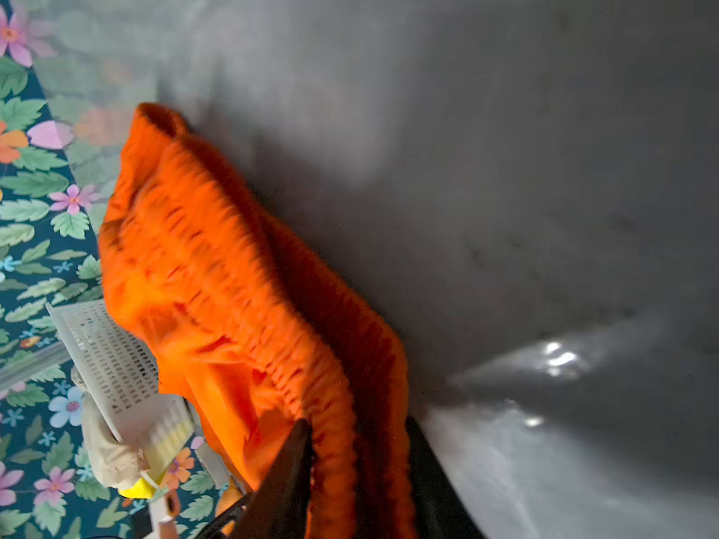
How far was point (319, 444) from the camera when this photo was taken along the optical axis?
0.268ft

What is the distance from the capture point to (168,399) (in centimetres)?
53.8

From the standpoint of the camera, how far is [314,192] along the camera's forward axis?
9.7cm

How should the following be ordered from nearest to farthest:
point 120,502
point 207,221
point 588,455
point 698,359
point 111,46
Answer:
point 698,359 → point 588,455 → point 207,221 → point 111,46 → point 120,502

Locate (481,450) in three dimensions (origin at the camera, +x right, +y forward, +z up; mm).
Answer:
(38, 97, -53)

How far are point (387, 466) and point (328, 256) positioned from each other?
6.1 cm

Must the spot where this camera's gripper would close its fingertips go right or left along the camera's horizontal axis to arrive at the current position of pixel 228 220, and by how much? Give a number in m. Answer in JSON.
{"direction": "left", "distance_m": 0.042}

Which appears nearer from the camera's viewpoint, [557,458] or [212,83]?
[557,458]

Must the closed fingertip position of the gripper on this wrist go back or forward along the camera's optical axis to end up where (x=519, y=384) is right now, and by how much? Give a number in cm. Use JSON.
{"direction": "back", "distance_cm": 1.9}

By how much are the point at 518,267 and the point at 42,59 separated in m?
0.43

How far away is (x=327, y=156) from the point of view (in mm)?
87

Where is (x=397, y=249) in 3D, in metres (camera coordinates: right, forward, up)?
(0.011, 0.084, 0.005)

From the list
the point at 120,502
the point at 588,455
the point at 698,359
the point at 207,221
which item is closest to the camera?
the point at 698,359

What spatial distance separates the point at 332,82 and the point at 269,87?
0.03 metres

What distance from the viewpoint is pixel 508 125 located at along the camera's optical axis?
55 millimetres

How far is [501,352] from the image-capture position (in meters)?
0.08

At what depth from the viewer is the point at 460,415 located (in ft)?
0.32

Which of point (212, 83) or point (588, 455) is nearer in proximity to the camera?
point (588, 455)

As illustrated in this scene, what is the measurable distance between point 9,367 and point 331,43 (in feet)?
3.48

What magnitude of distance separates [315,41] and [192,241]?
0.242 feet

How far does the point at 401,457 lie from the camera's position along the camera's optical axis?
7.9 cm

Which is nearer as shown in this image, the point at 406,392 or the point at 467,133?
the point at 467,133

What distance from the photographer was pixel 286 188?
0.343 feet

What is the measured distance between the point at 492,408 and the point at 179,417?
669mm

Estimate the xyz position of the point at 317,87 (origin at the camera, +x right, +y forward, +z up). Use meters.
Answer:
(-0.011, 0.078, 0.045)

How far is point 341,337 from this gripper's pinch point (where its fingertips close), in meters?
0.03

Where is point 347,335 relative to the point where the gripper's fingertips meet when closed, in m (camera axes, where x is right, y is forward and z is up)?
(-0.001, 0.004, 0.028)
